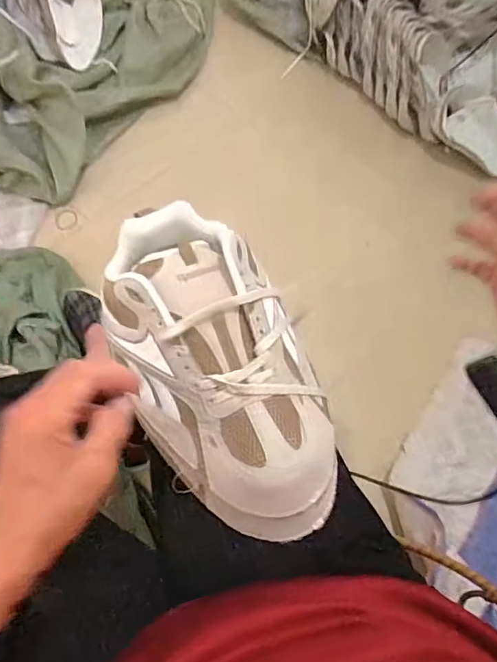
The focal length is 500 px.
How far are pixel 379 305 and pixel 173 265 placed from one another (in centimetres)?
69.2

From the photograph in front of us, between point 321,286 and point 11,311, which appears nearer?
point 11,311

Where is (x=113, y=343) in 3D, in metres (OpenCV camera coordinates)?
(-0.119, 0.012, 0.434)

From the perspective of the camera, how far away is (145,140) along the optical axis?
1.22 m

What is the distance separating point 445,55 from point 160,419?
1.35m

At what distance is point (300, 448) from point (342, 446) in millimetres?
587

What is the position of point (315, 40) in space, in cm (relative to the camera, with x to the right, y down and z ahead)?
(17.4, -76.5, 141.5)

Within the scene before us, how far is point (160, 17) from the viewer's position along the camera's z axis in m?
1.36

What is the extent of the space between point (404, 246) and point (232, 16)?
0.99m

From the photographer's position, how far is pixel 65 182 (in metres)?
1.10

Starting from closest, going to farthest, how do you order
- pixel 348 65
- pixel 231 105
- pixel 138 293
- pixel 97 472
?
pixel 97 472
pixel 138 293
pixel 231 105
pixel 348 65

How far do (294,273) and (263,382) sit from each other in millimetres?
690

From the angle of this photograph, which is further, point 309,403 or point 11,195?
point 11,195

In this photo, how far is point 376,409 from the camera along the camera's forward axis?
0.93 m

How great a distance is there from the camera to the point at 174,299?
1.315 ft

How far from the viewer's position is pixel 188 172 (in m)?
1.14

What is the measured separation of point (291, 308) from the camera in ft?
3.56

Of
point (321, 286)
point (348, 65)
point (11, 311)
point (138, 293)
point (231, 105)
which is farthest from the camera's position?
point (348, 65)

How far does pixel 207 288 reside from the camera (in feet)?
1.36

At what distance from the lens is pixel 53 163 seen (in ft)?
3.62

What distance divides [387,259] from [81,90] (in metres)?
0.91

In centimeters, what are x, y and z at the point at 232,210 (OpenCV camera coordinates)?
(-3.7, -25.1, 108.7)

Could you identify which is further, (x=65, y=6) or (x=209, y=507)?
(x=65, y=6)
